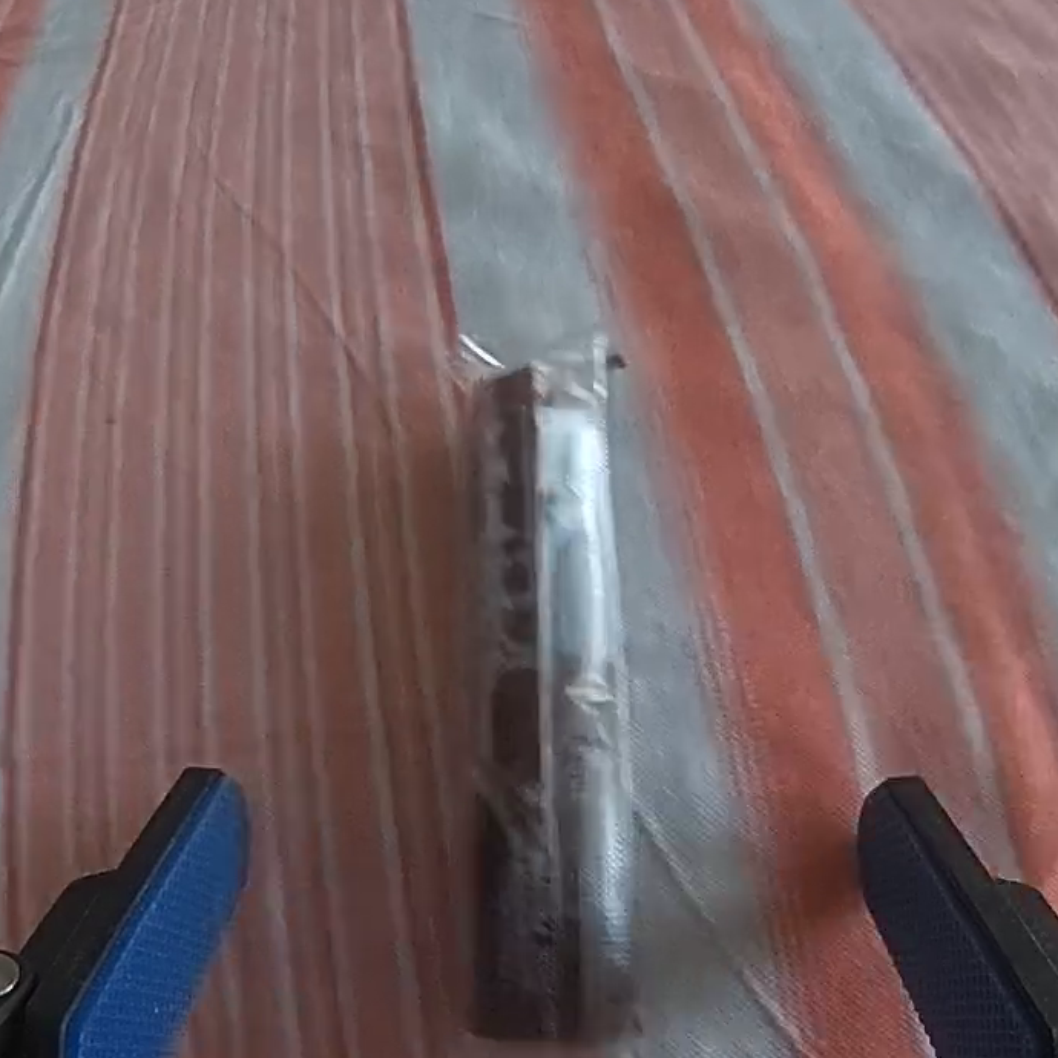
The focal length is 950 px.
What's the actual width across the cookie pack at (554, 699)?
1.7 cm
